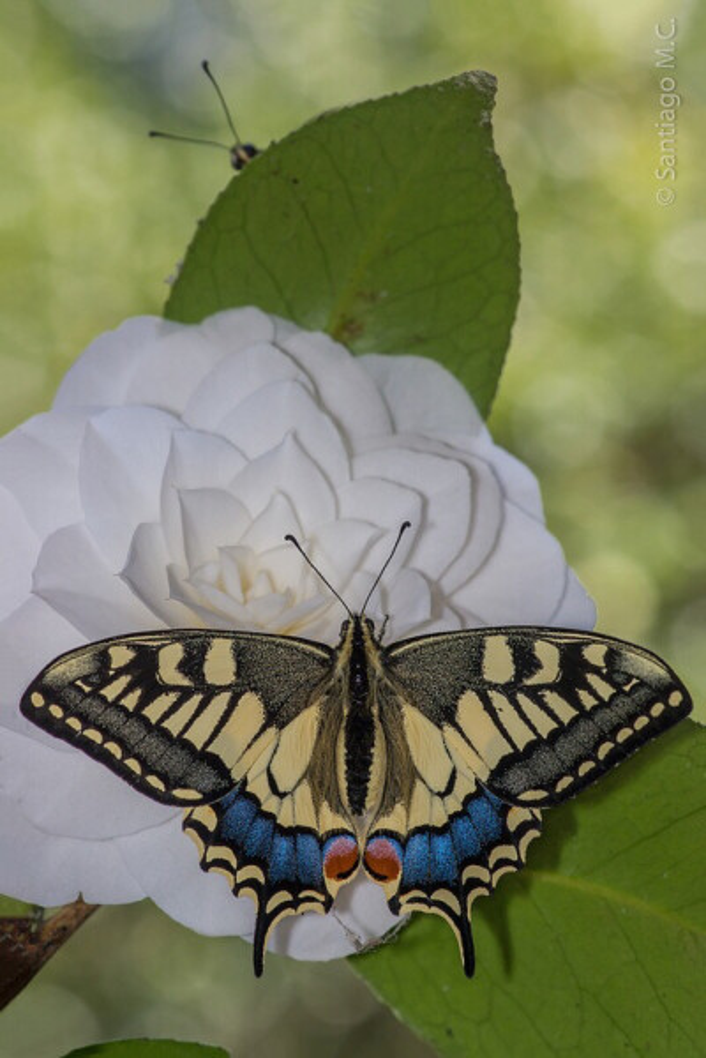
distance from camera to the green leaf at (375, 232)?
1) 0.350 metres 2) 0.214 metres
2

So how far away from us is point (226, 619) in this picture?
1) 0.307 metres 2) 0.199 metres
2

Give the depth of point (394, 430) relative to the camera.
1) 0.212 metres 2) 0.055 metres 3) 0.028 metres 4) 0.108 metres
1

How far into the scene is point (15, 650), counting from the camera?
1) 0.405 metres 2) 0.092 metres 3) 0.193 metres
3

Straight-line distance, point (15, 650) to the green leaf at (375, 232)?
1) 0.039 metres 2) 0.067 metres
2

Depth reading at point (221, 514)?
1) 0.388 metres 2) 0.199 metres 3) 0.758 metres
2

